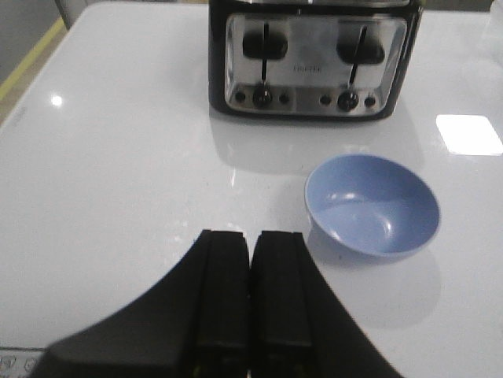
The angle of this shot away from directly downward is 41°.
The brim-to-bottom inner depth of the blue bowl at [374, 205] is 5.2 cm.
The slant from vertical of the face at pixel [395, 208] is 41°.
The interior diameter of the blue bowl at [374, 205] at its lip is 12.5 cm.
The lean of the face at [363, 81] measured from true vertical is 1°.
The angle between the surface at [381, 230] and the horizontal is 2°.
